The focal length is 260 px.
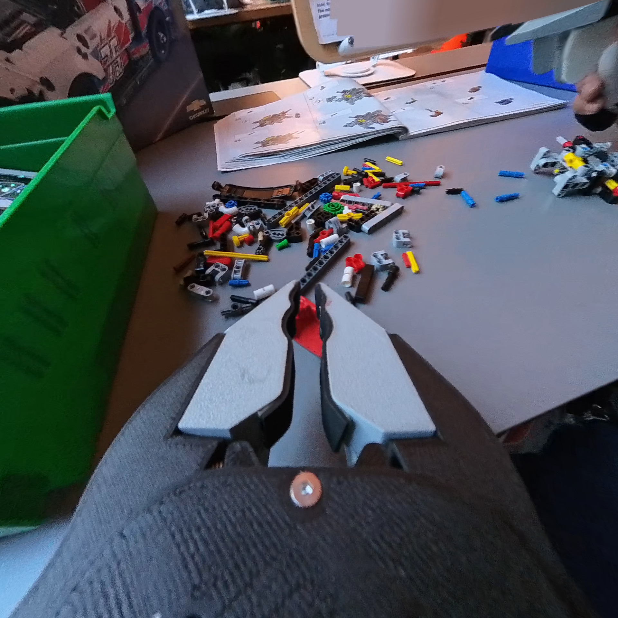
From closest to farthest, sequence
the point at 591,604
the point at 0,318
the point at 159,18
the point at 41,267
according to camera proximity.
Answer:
the point at 0,318, the point at 41,267, the point at 591,604, the point at 159,18

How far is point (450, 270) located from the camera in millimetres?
213

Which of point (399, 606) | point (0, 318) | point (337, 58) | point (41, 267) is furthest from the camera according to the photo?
point (337, 58)

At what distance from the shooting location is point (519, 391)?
152 mm

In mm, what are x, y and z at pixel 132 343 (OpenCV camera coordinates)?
(-129, 25, 190)

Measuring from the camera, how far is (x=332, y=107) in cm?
41.4

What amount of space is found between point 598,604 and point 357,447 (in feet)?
0.75

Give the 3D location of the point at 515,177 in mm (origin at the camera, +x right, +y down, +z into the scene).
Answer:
(229, -146, 287)

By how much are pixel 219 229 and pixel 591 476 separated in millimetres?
361

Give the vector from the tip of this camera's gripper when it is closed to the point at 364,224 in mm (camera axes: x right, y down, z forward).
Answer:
(53, -65, 92)

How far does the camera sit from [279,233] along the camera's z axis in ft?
0.82

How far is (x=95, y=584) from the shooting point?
3.9cm

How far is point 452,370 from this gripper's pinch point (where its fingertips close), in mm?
105

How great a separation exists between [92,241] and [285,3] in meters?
1.76

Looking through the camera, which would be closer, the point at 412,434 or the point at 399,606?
the point at 399,606

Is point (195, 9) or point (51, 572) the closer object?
point (51, 572)

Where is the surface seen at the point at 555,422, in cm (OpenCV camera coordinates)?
(16.7, 7.7, 17.6)

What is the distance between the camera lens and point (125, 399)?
164 millimetres

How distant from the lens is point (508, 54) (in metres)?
0.47

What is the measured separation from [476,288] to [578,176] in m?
0.18

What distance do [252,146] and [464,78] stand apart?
0.44 meters

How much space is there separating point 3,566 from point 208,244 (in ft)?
0.75

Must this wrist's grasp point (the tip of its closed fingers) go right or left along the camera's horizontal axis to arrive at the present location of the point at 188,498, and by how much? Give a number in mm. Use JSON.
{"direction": "left", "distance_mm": 22}

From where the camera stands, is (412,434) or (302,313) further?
(302,313)

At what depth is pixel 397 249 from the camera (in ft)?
0.76

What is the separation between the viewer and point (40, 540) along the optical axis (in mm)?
125

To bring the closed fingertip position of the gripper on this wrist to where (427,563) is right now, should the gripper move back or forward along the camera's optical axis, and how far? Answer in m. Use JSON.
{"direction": "back", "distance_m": 0.111}
